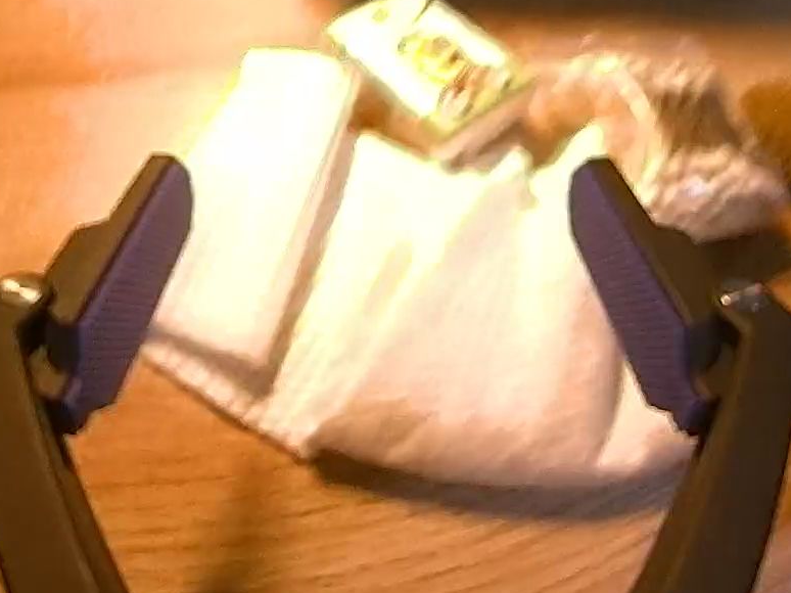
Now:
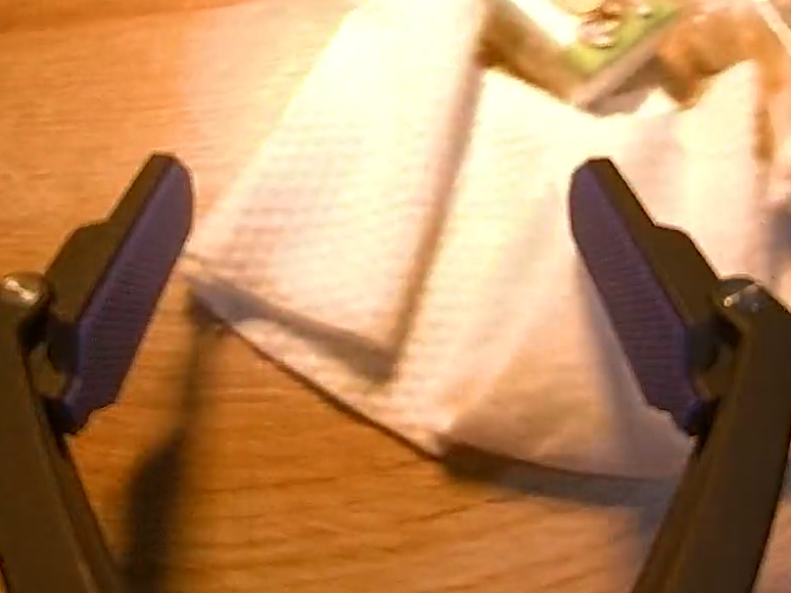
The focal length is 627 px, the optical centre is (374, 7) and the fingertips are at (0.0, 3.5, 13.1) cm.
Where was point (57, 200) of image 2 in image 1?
out of view
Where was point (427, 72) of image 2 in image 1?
[304, 136]
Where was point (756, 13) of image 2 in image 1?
[610, 80]
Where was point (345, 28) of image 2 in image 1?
[234, 98]
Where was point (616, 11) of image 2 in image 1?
[474, 82]
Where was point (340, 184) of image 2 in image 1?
[226, 230]
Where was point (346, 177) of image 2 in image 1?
[231, 225]
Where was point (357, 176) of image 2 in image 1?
[240, 224]
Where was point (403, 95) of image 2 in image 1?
[281, 156]
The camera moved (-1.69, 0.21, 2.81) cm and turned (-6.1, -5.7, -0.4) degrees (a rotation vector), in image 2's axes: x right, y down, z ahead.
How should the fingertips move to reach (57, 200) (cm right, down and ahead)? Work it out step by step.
Match in image 1: out of view, so can't triangulate
Estimated depth ≈ 14.4 cm
Right of the camera ≈ -8.3 cm
Down from the camera ≈ 5.1 cm
Offset = (right, down, depth) − fingertips = (-8.3, 5.1, 14.4) − (0.0, 3.5, 13.1) = (-8.3, 1.6, 1.3) cm
Would the fingertips close on that exact spot? no
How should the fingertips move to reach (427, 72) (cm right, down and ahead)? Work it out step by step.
Match in image 1: (304, 136)
Lens distortion: small
Corrected for the turn = (304, 136) rotated by (6.1, 5.7, 0.4) degrees = (367, 67)
Parallax in x = 367 − 427 = -60 px
Pixels from centre = 367 − 374 = -7 px
Depth = (focal length × move right − pixels from centre × move ahead) / parallax = (627 × (-1.69) − (-7) × 2.81) / (-60) = (-1059.63 − (-19.67)) / (-60) = -1039.96 / (-60) = 17.3 cm
Right of the camera = (x − centre x) × depth / focal length = (427 − 374) × 17.3 / 627 = 1.5 cm
Down from the camera = (y − centre y) × depth / focal length = (72 − 7) × 17.3 / 627 = 1.8 cm
Offset = (right, down, depth) − fingertips = (1.5, 1.8, 17.3) − (0.0, 3.5, 13.1) = (1.5, -1.7, 4.2) cm
Would the fingertips close on that exact spot? no
